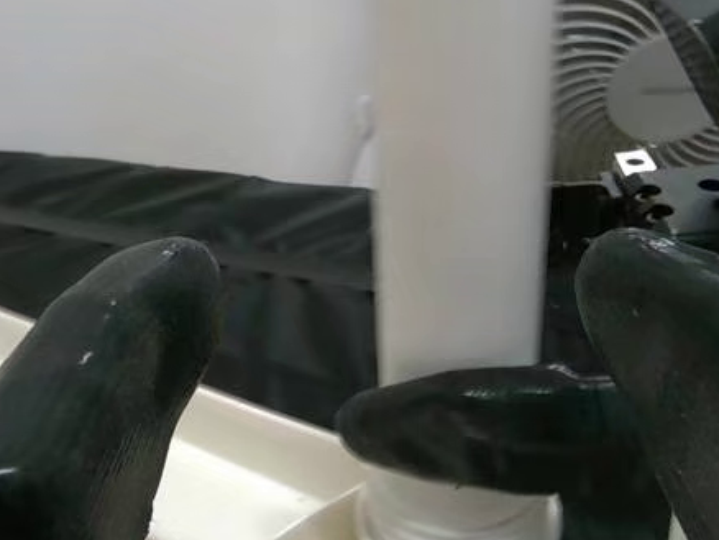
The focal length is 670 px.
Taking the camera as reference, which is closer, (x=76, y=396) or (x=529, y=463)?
(x=76, y=396)

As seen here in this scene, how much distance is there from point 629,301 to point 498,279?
0.055 meters

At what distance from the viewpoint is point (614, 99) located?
1.305ft

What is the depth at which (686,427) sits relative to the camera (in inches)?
3.00

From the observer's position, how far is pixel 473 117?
0.416 ft

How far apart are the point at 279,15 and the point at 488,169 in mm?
791

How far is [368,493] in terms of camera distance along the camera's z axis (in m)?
0.176

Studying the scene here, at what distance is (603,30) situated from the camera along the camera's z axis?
0.376 m

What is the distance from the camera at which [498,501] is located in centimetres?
16.0

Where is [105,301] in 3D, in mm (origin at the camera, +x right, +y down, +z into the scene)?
(-28, 3, 73)

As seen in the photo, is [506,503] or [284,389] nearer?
[506,503]

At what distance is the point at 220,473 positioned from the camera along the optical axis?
0.709ft

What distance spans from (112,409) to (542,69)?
0.333 feet

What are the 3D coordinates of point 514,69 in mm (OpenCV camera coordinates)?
(29, -38, 125)

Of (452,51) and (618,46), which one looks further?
(618,46)

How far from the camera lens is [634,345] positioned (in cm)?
8.8

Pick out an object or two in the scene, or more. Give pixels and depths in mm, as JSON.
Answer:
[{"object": "leg", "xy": [463, 79], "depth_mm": 124}]

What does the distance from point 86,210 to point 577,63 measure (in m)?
0.313
